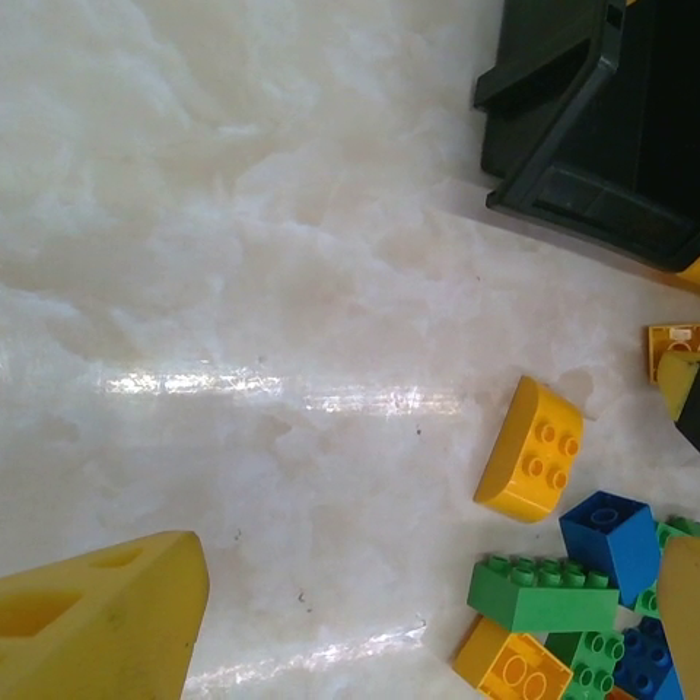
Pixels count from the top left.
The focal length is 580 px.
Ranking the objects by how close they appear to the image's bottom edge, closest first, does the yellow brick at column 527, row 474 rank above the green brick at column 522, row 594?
no
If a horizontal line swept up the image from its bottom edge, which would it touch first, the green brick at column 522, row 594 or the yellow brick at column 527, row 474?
the green brick
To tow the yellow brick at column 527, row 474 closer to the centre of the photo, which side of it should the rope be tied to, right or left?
left
